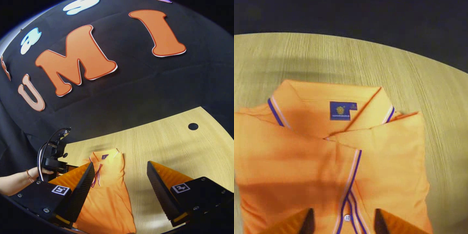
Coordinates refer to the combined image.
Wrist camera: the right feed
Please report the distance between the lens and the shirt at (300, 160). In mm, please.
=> The depth is 194 millimetres.
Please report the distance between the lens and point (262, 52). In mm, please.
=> The depth is 266 millimetres.
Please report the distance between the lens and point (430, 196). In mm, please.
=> The depth is 222 millimetres.
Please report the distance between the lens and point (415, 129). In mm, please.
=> The depth is 244 millimetres.
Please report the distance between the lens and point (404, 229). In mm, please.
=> The depth is 99 millimetres.
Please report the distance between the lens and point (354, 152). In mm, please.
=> The depth is 212 millimetres.
